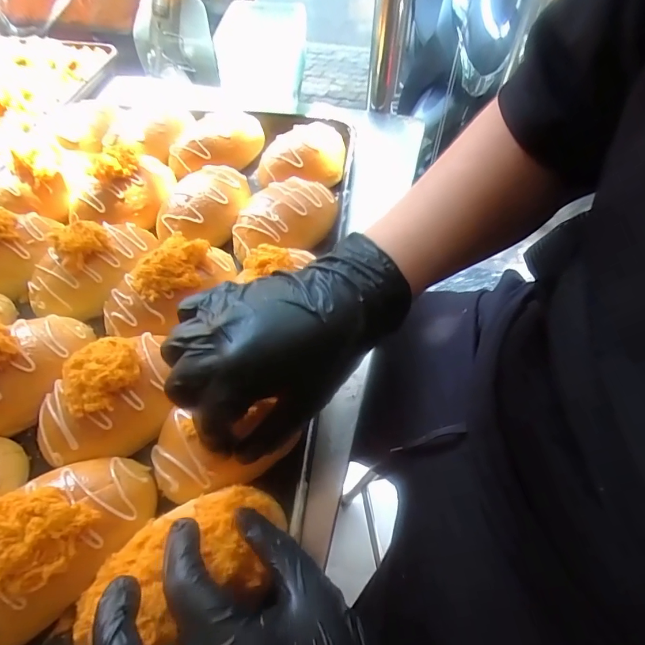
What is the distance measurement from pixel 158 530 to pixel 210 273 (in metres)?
0.21

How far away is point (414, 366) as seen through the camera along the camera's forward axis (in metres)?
0.41

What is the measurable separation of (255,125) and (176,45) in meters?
1.97

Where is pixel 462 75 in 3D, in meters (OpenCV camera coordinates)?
(0.554, -0.982, 1.680)

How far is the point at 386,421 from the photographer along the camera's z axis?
41.8cm

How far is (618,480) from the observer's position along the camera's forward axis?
21.7cm

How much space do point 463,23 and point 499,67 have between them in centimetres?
23.1

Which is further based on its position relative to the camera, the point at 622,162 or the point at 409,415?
the point at 409,415

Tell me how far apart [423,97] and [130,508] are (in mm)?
1867

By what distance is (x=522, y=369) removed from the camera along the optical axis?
317 mm

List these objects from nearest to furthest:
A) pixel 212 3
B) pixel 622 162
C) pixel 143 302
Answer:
pixel 622 162, pixel 143 302, pixel 212 3

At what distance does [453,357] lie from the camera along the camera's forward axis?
1.300 feet

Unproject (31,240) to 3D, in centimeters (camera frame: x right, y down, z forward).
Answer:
(-28.5, -8.0, 41.4)

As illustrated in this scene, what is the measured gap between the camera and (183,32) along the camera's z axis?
205.1 cm

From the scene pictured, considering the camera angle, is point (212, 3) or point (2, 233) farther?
point (212, 3)

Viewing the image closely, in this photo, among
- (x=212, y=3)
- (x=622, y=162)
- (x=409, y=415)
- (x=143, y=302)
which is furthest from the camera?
(x=212, y=3)

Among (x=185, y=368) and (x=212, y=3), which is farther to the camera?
(x=212, y=3)

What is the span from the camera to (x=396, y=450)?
408mm

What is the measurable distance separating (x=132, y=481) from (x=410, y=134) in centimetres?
61.1

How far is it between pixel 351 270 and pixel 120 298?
0.23 meters

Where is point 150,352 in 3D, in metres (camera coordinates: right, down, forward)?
(-0.134, 0.023, 0.331)

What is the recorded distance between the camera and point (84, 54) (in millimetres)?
688

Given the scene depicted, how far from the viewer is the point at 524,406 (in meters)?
0.29
